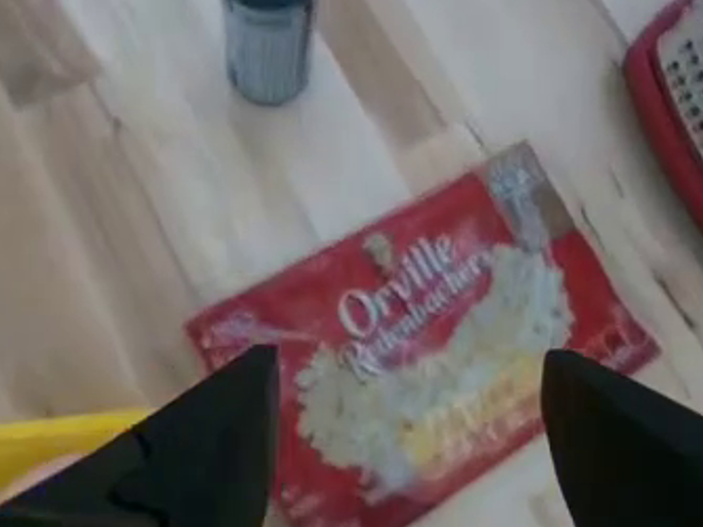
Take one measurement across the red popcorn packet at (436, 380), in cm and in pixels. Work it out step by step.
True span ≈ 10.4 cm
Edges: (344, 237), (492, 467)
Span in the image = √((492 - 344)² + (467 - 237)²) = 274 px
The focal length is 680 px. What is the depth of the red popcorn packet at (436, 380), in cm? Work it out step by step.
Distance from the camera = focal length × true span / span in the image = 680 × 10.4 / 274 = 25.8 cm
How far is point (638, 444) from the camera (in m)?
0.077
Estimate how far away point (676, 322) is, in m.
0.291
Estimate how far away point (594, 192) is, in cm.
30.1
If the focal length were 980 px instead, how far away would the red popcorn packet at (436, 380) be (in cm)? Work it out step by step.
Distance from the camera = focal length × true span / span in the image = 980 × 10.4 / 274 = 37.2 cm
